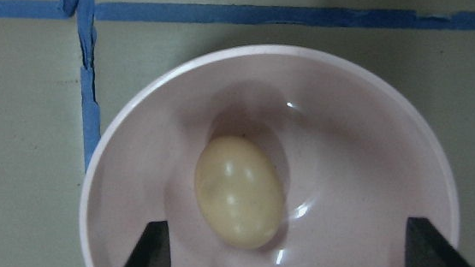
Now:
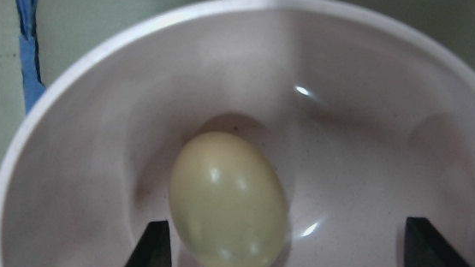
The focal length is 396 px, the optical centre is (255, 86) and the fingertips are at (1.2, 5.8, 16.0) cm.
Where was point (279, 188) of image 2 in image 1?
[278, 182]
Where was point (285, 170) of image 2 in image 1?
[282, 166]
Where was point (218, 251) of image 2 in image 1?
[231, 227]
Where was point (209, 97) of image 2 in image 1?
[223, 111]
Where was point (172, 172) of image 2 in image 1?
[197, 166]
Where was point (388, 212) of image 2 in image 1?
[362, 199]
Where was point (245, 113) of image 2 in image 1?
[250, 122]
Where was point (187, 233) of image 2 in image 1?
[208, 213]
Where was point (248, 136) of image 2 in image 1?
[254, 140]
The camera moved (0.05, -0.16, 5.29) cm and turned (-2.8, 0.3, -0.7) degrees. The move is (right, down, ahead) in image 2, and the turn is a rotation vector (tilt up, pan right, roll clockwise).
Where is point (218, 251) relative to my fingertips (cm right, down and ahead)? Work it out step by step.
In image 1: (231, 227)
Lens distortion: small
Without the rotation = (231, 227) rotated by (2.8, -0.3, 0.7) degrees = (228, 205)
Parallax in y = 205 - 251 = -46 px
Pixels from centre = 205 - 86 = 119 px
Depth = (focal length · move down - pixels from centre · move ahead) / parallax = (396 · (-0.16) - 119 · 5.29) / (-46) = (-63.36 - 629.51) / (-46) = -692.87 / (-46) = 15.1 cm
Right of the camera = (x - centre x) · depth / focal length = (218 - 255) · 15.1 / 396 = -1.4 cm
Down from the camera = (y - centre y) · depth / focal length = (251 - 86) · 15.1 / 396 = 6.3 cm
From the fingertips = (right, down, depth) - fingertips = (-1.4, 6.3, 15.1) - (1.2, 5.8, 16.0) = (-2.6, 0.5, -0.9) cm
Would closing now pinch that exact spot? maybe
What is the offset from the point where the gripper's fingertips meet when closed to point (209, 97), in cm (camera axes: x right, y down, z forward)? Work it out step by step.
In image 1: (223, 111)
Lens distortion: small
Without the rotation = (223, 111) rotated by (2.8, -0.3, 0.7) degrees = (221, 91)
Parallax in x = 221 - 209 = 12 px
Pixels from centre = 221 - 255 = -34 px
Depth = (focal length · move right - pixels from centre · move ahead) / parallax = (396 · 0.05 - (-34) · 5.29) / 12 = (19.8 - (-179.86)) / 12 = 199.66 / 12 = 16.6 cm
Right of the camera = (x - centre x) · depth / focal length = (209 - 255) · 16.6 / 396 = -1.9 cm
Down from the camera = (y - centre y) · depth / focal length = (97 - 86) · 16.6 / 396 = 0.5 cm
From the fingertips = (right, down, depth) - fingertips = (-1.9, 0.5, 16.6) - (1.2, 5.8, 16.0) = (-3.1, -5.3, 0.6) cm
Would closing now pinch that exact spot? no
